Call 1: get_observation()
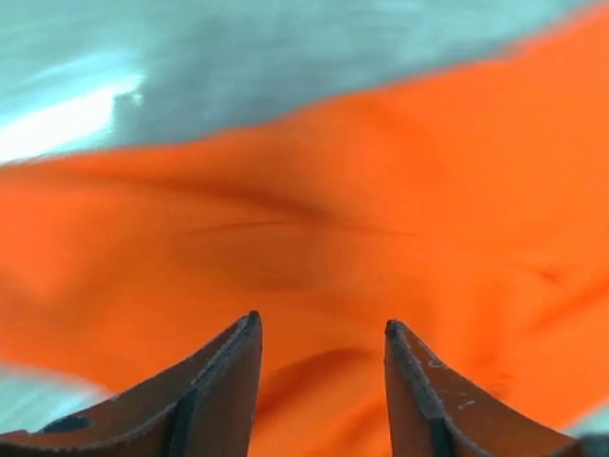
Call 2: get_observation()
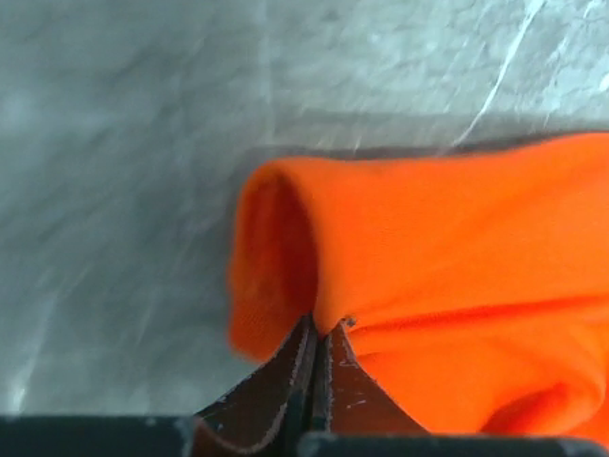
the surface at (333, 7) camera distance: 13.8cm
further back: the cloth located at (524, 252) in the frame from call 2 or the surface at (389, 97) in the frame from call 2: the cloth located at (524, 252) in the frame from call 2
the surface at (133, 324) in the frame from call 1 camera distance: 22.0cm
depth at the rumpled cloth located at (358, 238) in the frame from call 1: 23.6cm
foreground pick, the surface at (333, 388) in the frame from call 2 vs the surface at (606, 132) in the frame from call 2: the surface at (333, 388) in the frame from call 2
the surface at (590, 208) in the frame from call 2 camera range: 19.6cm
